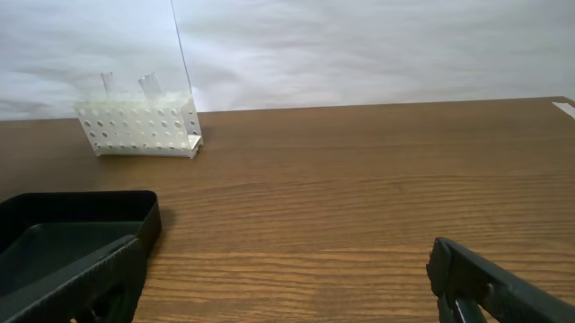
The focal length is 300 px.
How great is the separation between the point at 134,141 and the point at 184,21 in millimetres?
246

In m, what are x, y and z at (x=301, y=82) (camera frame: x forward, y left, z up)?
(0.605, -0.032, 0.169)

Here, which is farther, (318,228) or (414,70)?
(414,70)

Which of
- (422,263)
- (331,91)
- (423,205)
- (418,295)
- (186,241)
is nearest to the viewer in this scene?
(418,295)

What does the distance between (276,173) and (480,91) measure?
0.479 metres

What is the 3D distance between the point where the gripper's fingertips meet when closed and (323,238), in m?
0.230

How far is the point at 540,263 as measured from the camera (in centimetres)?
27.9

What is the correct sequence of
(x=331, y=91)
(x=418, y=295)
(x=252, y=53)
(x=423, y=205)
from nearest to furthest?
1. (x=418, y=295)
2. (x=423, y=205)
3. (x=252, y=53)
4. (x=331, y=91)

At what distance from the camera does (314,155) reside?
46.4 centimetres

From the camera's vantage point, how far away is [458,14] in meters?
0.528

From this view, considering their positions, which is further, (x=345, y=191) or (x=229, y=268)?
(x=345, y=191)

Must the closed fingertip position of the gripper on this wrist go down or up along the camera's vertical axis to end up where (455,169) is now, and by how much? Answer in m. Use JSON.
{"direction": "up", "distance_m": 0.024}

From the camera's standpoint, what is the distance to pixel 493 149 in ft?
1.483

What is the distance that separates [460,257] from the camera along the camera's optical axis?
8.2cm

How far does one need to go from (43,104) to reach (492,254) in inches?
33.00

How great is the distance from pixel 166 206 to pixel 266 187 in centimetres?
13.1

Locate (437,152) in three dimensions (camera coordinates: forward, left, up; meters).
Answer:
(0.453, -0.233, 0.019)

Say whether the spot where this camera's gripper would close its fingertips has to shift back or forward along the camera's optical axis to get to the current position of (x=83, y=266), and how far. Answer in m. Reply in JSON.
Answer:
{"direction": "back", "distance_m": 0.024}

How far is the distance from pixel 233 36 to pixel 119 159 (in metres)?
0.302

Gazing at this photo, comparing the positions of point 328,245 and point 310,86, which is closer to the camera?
point 328,245

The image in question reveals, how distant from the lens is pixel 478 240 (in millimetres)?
306

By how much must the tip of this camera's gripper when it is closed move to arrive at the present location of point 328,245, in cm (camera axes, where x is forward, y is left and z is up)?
(21.2, -4.4, -5.5)

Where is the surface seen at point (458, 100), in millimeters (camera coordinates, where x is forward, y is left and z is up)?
(614, -362, 133)

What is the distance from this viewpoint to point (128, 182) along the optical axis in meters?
0.429

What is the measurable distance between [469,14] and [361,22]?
7.58 inches

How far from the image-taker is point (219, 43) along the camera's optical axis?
1.851 ft

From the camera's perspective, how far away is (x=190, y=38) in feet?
1.835
